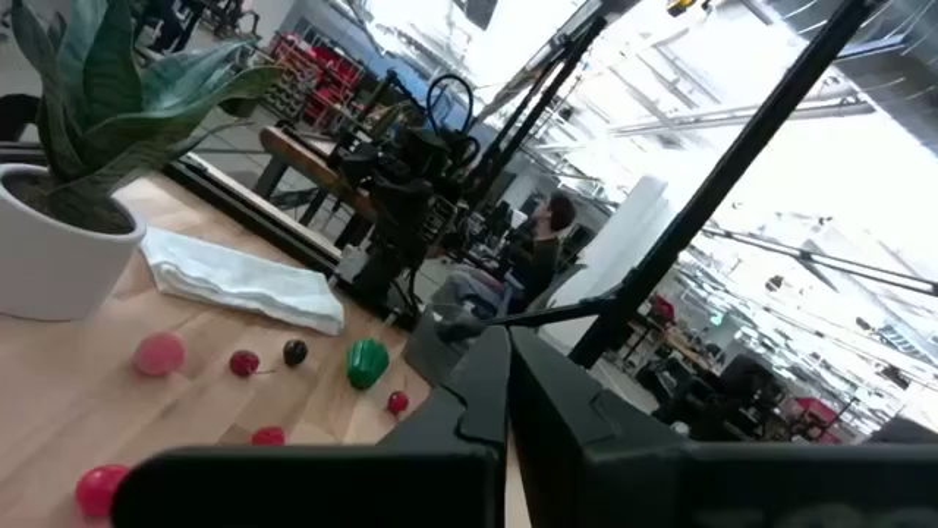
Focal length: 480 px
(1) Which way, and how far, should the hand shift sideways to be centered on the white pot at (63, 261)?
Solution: 29.0 centimetres left
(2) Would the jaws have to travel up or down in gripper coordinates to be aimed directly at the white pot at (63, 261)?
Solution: down
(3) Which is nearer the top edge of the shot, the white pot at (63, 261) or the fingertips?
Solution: the white pot at (63, 261)
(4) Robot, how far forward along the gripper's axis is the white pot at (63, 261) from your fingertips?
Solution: 20.5 centimetres
